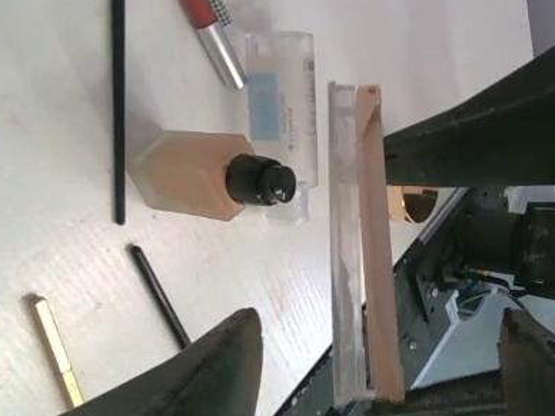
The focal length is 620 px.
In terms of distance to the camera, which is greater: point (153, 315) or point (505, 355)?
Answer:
point (153, 315)
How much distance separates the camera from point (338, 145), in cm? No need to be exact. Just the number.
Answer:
14
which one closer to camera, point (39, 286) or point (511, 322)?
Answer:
point (511, 322)
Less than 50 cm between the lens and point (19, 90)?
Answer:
Yes
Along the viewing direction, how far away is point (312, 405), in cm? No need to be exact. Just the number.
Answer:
47
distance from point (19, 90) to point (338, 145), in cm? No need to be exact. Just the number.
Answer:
21
